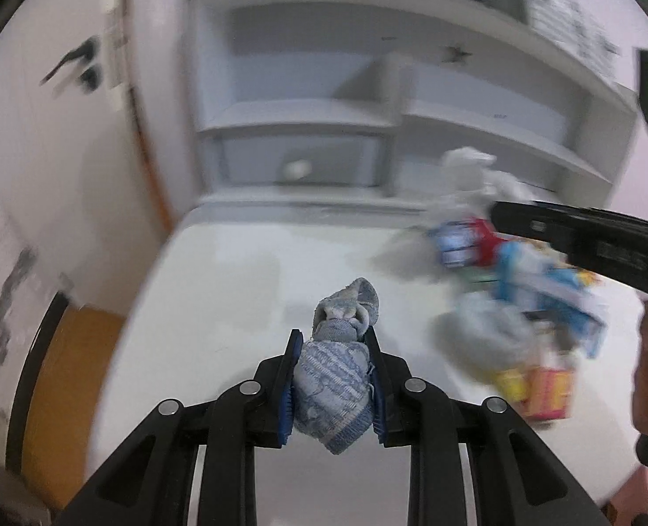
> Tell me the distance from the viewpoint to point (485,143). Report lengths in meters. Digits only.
0.44
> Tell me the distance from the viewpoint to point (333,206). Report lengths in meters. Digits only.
0.36
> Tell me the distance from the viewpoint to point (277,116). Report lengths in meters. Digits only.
0.33
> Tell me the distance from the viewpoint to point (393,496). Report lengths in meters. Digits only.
0.13
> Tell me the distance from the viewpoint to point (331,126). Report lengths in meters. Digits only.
0.31
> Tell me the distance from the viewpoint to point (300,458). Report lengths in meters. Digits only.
0.15
